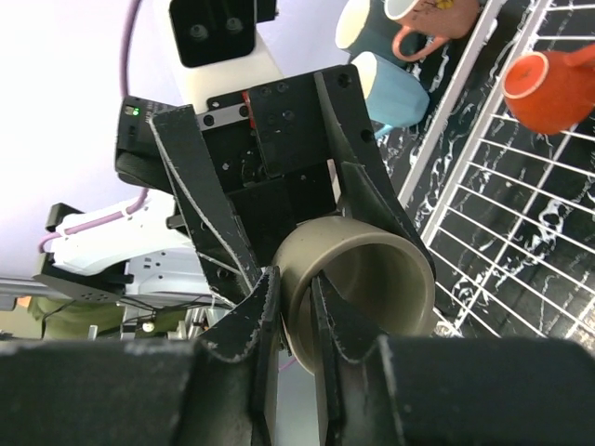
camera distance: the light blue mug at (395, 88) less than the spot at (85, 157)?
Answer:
Yes
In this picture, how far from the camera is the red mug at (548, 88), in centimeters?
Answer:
28.3
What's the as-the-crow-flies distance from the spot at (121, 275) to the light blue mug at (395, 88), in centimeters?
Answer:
43.6
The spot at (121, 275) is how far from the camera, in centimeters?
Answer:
46.9
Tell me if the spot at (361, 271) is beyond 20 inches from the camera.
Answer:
No
